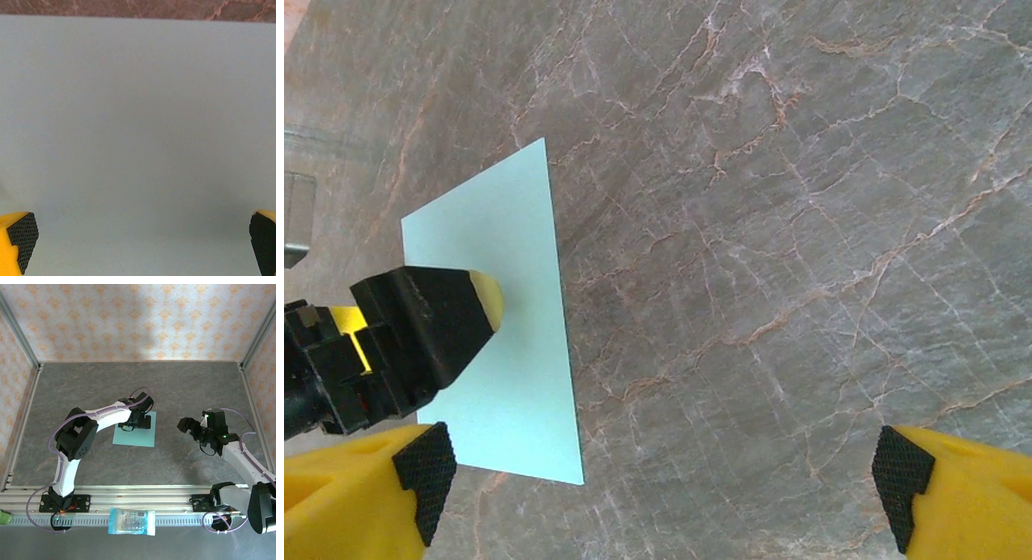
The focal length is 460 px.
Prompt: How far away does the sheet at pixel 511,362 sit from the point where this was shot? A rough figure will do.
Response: about 11 inches

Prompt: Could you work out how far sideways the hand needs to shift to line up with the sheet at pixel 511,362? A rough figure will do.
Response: left by 4 inches

